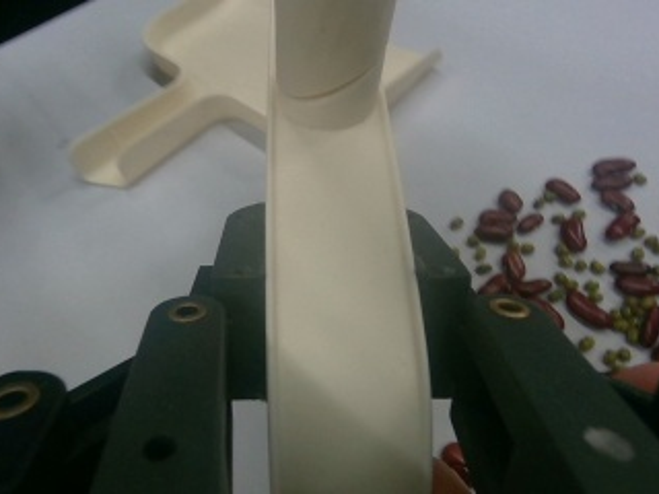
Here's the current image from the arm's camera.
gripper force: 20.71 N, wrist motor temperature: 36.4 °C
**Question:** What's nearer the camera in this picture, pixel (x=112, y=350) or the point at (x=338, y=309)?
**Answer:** The point at (x=338, y=309).

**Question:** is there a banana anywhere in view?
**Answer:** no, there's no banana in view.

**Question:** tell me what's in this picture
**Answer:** a dark gripper is holding a long cream-colored piece, with a cream dustpan-like object behind it and red and green beans scattered on the right.

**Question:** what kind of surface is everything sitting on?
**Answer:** a plain white surface

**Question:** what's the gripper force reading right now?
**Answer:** the gripper force is 20.71 N.

